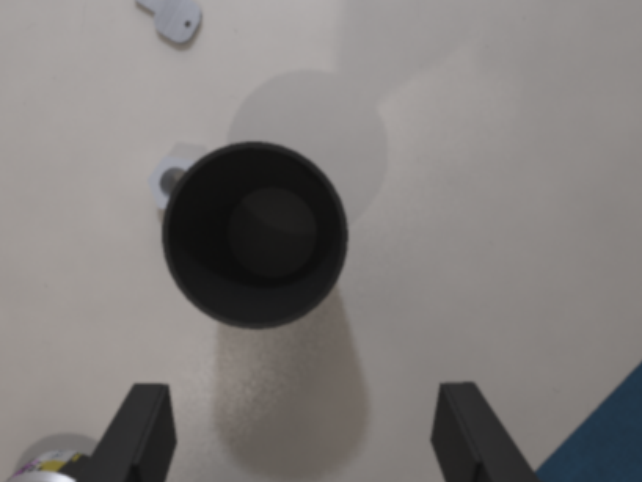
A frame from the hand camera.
Prompt: depth of the cup @ (255, 236)
Report lengths in inches. A rough figure will do. Use a full sentence.
Response: The cup @ (255, 236) appears at a camera distance of 11 inches.

Prompt: What's the z-distance of the key @ (171, 14) from the camera in inches? A rough figure will do. Use a full sentence.
Response: The camera is separated from the key @ (171, 14) by 11 inches.

Prompt: depth from camera for the nut @ (165, 178)
Report lengths in inches. A rough figure will do. Use a full sentence.
Response: The camera is separated from the nut @ (165, 178) by 11 inches.

Prompt: Which is further off, the spot at pixel (617, 135) or the spot at pixel (190, 283)? Use a full sentence.
Response: In terms of distance to the camera, between the spot at pixel (617, 135) and the spot at pixel (190, 283) the larger belongs to the spot at pixel (617, 135).

Prompt: How far off is the key @ (171, 14) from the spot at pixel (7, 40) in inches? A rough figure will do. Use a full sentence.
Response: Going straight from the spot at pixel (7, 40) to the key @ (171, 14) covers 4 inches.

Prompt: Where along the depth axis is the spot at pixel (368, 239), counting from the camera in inches? A rough figure will do. Use a full sentence.
Response: The z-distance from the camera to the spot at pixel (368, 239) is 11 inches.

